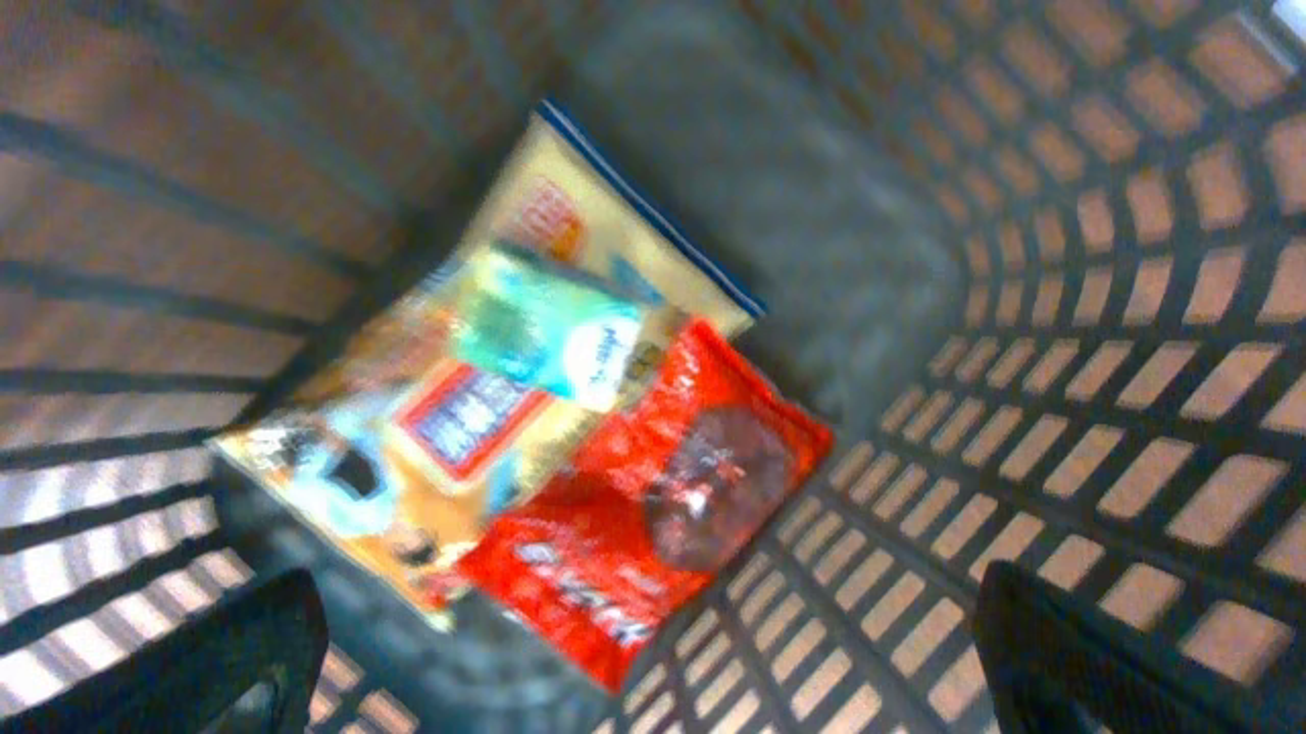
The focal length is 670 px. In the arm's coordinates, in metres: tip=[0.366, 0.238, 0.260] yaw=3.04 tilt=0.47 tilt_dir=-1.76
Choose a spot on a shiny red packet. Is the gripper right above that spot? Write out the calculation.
Shiny red packet: pixel (615, 547)
Going straight down, the gripper lands at: (630, 448)
Offset right in the picture ≈ -0.007 m
Offset up in the picture ≈ -0.043 m
Picture right, in the arm's axes = (cos(yaw), sin(yaw)) = (cos(3.04), sin(3.04)) = (-0.995, 0.101)
Picture up, in the arm's axes = (-sin(yaw), cos(yaw)) = (-0.101, -0.995)
Move = offset right × picture right + offset up × picture up = -0.007 × (-0.995, 0.101) + (-0.043) × (-0.101, -0.995) = (0.011, 0.042) m
Target = tip + move = (0.366, 0.238) + (0.011, 0.042) = (0.377, 0.280) m
Distance to move = √(0.011² + 0.042²) = 0.043 m
Lined up (within 0.02 m)? 0.043 ≥ 0.02, so no
